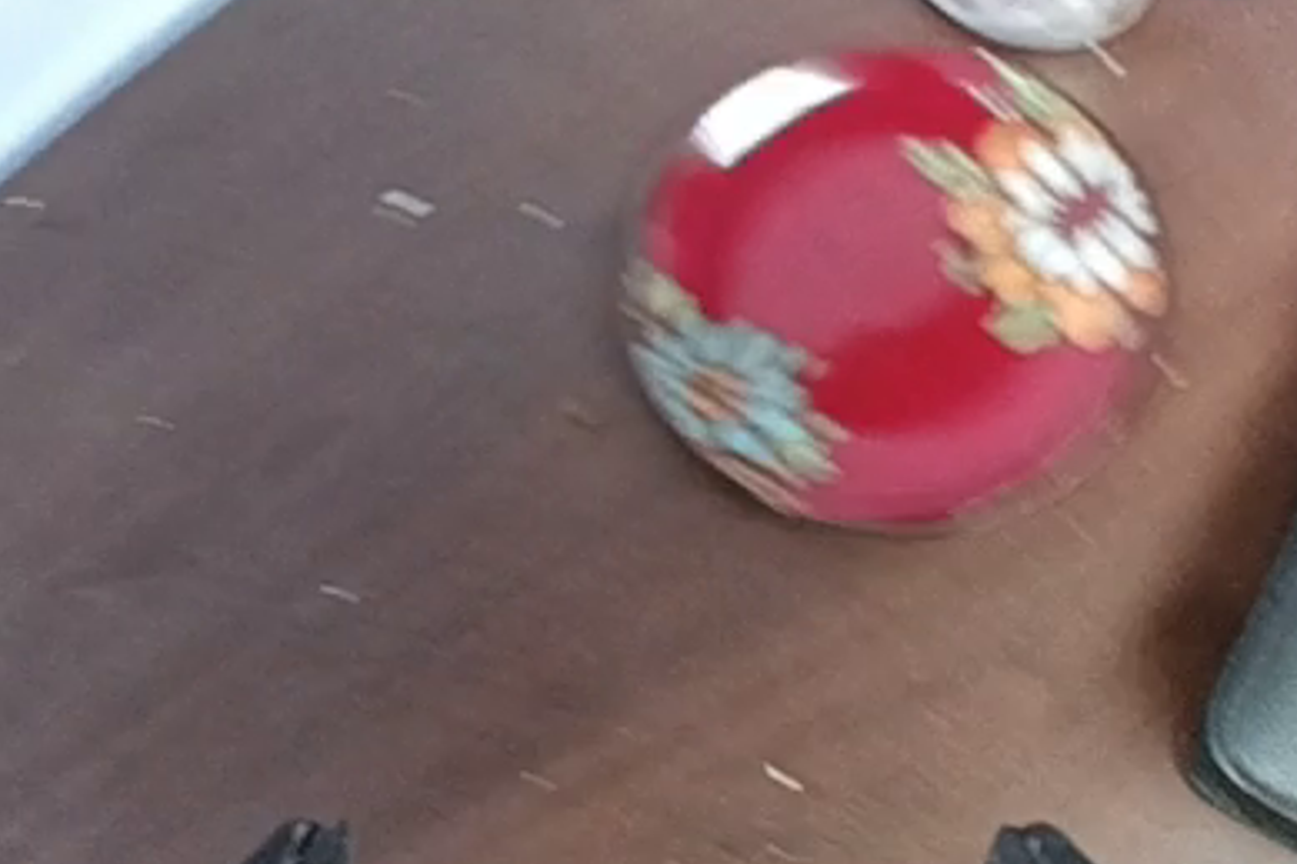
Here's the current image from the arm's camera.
Prompt: Would panning the wrist camera slightly left bring the red flowered saucer at <898, 275> nearer the image centre?
Response: no

Prompt: A person stands in front of the camera, facing it. Which of their hands, left or right, is nearer to the red flowered saucer at <898, 275>?
Response: left

